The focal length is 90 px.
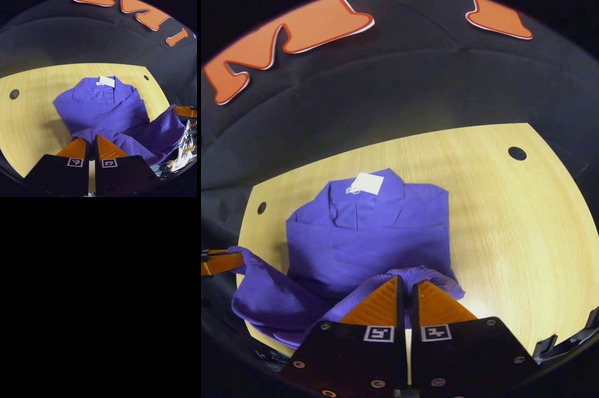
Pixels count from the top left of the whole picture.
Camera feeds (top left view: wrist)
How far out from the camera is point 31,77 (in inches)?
13.04

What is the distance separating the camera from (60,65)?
0.417 metres

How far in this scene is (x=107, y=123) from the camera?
33.2cm

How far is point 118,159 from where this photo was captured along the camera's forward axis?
0.216 feet

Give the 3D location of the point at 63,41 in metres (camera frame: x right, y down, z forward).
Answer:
(-0.136, -0.269, 0.267)

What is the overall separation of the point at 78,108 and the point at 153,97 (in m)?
0.502

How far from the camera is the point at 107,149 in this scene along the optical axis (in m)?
0.095

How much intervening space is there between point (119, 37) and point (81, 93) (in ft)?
1.198

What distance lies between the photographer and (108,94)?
0.413m

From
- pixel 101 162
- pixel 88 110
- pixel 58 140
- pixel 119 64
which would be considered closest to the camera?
pixel 101 162

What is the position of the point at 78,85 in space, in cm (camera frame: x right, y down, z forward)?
(-9.3, -6.7, 38.8)

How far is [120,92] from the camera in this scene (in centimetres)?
43.4

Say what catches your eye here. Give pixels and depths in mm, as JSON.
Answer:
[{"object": "pale wooden table", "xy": [26, 123], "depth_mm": 235}, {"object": "purple ribbed-knit garment", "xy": [103, 109], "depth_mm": 365}]

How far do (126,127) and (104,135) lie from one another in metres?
0.226

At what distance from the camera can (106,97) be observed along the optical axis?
40.0cm

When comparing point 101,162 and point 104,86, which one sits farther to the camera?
point 104,86

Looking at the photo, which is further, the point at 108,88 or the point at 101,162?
the point at 108,88

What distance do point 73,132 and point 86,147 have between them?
0.682 feet
